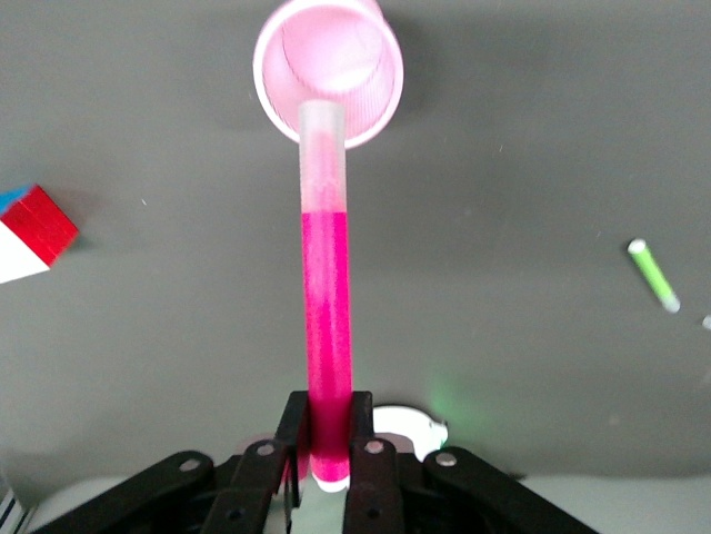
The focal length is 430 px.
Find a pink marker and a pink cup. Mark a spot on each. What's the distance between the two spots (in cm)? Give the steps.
Pink marker: pixel (322, 122), depth ≈ 14.1 cm
Pink cup: pixel (331, 50), depth ≈ 33.3 cm
Offset in the image plane ≈ 12.4 cm
Depth offset = 33.3 − 14.1 = 19.2 cm
Total distance = √(offset in the image plane² + depth offset²) = √(12.4² + 19.2²) = 22.9 cm
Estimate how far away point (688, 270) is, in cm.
49.3
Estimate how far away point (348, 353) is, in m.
0.148
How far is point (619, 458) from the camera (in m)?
0.791
